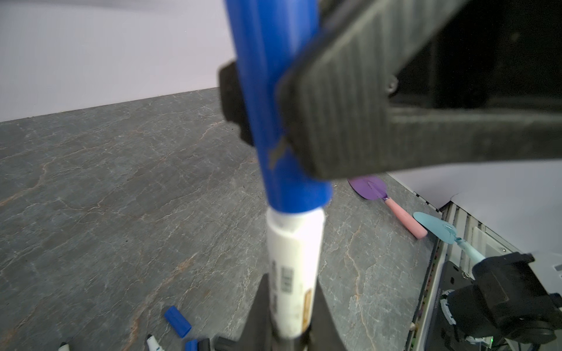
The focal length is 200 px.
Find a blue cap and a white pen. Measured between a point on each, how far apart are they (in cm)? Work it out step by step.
Blue cap: at (178, 322), depth ≈ 23.3 cm
White pen: at (151, 339), depth ≈ 21.9 cm
Gap in the image plane ≈ 2.4 cm
Depth gap = 23.3 - 21.9 = 1.4 cm
Total distance = √(gap in the image plane² + depth gap²) = √(2.4² + 1.4²) = 2.8 cm
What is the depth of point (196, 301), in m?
0.259
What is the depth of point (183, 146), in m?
0.425
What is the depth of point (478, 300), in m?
0.286
